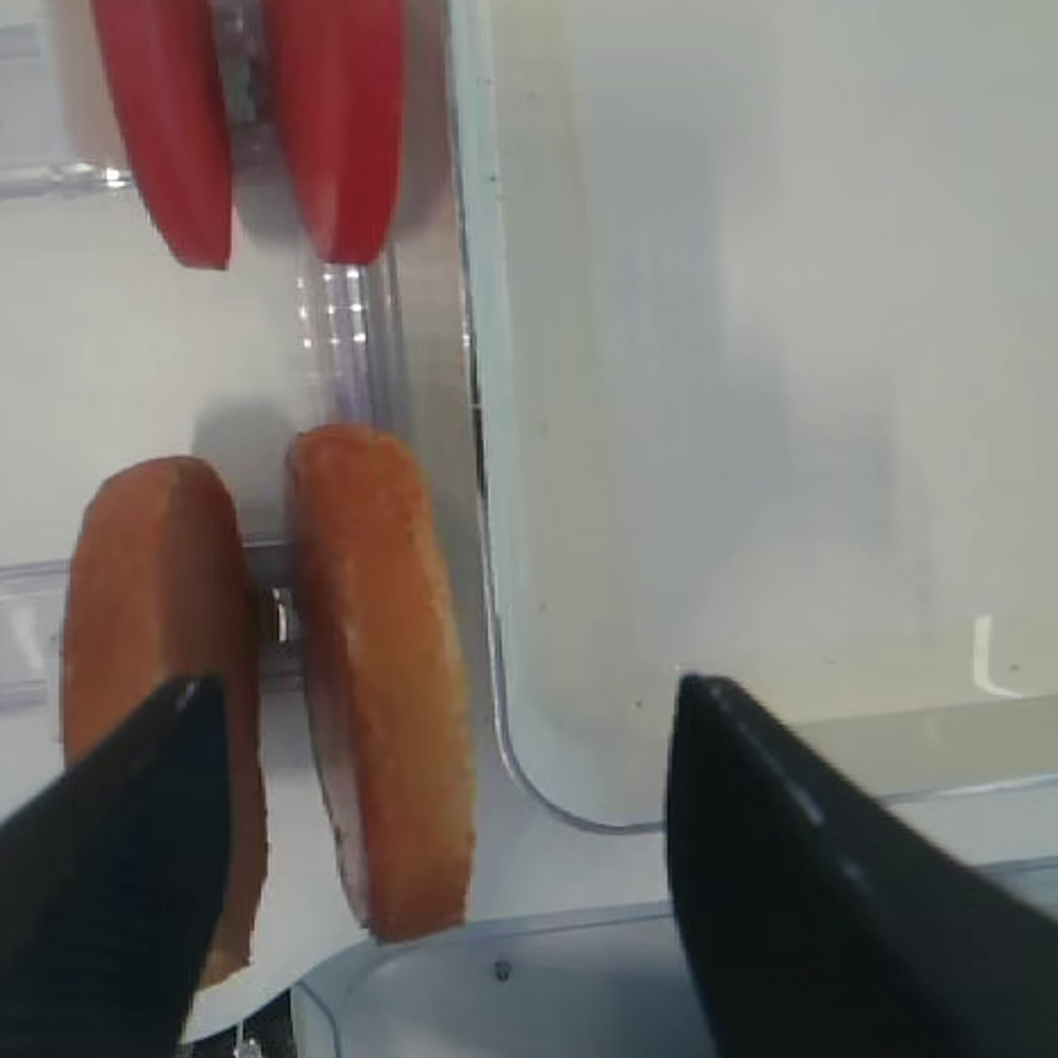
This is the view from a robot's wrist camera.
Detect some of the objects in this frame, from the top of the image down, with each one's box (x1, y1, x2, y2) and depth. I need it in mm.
clear plastic strip: [297, 250, 406, 434], 250 mm
orange brown curved block: [288, 425, 475, 940], 166 mm
orange brown curved block: [61, 456, 268, 985], 172 mm

